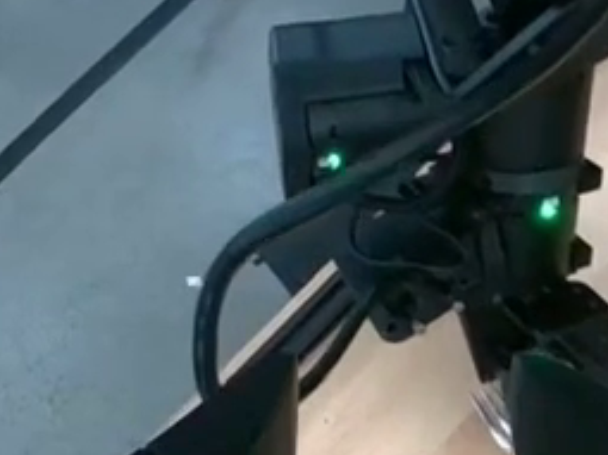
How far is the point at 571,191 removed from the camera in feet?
1.105

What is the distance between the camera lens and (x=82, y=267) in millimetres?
1746

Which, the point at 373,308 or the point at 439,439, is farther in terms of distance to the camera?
the point at 439,439

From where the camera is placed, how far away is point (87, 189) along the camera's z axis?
1853mm

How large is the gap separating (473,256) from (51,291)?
5.059 ft

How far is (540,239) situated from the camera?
0.341m

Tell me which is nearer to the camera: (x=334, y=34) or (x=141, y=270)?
(x=334, y=34)

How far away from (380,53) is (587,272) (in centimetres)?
24.7

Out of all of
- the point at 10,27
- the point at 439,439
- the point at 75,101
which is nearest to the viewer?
the point at 439,439

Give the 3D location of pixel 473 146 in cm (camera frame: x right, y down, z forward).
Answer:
(7.2, -3.4, 32.7)

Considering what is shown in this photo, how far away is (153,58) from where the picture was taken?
200.5cm

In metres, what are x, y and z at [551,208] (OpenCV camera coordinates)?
(0.108, -0.008, 0.335)

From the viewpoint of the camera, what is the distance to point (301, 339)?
494mm

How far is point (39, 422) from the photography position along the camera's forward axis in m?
1.582

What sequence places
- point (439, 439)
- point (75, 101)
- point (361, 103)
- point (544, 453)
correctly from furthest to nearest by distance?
point (75, 101) > point (439, 439) > point (361, 103) > point (544, 453)

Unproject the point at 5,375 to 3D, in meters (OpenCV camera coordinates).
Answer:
(-0.644, 0.321, 1.660)

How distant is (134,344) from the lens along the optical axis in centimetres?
161.2

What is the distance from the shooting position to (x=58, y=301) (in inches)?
67.64

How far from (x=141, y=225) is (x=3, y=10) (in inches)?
37.99

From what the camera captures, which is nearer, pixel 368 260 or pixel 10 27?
pixel 368 260

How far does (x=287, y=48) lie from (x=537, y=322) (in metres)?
0.161

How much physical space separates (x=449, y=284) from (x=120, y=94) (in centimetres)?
175.9

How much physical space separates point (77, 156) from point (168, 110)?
25.1 cm
